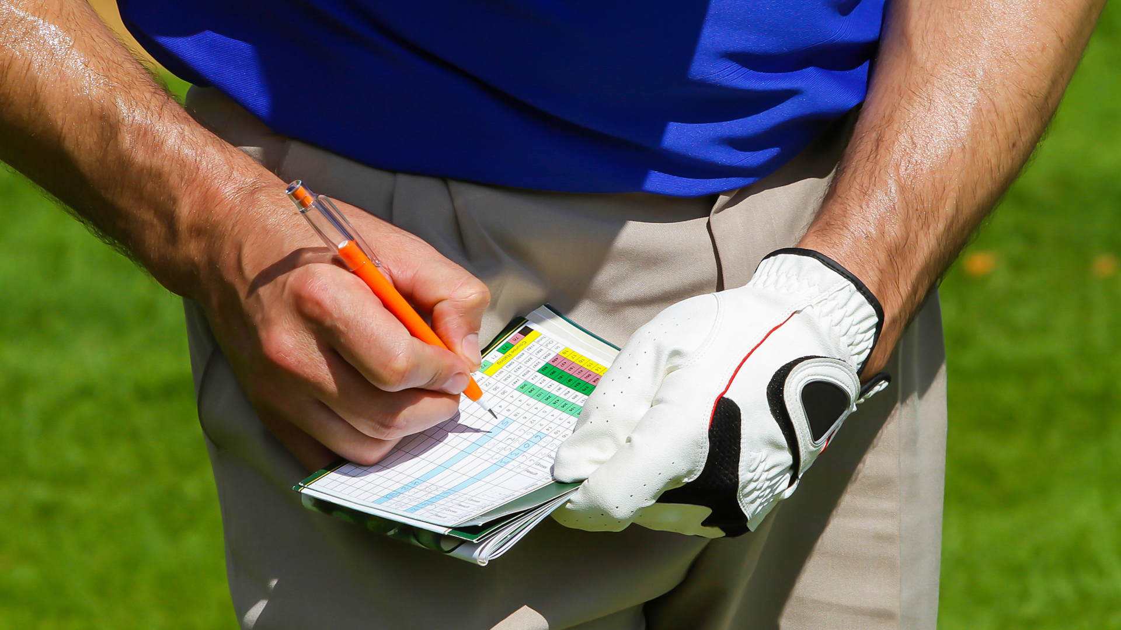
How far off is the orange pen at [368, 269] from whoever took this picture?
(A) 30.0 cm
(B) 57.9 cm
B
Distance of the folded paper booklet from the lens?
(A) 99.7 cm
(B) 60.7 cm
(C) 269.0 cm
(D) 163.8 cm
B
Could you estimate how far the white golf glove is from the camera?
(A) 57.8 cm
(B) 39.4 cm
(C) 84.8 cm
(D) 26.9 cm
A
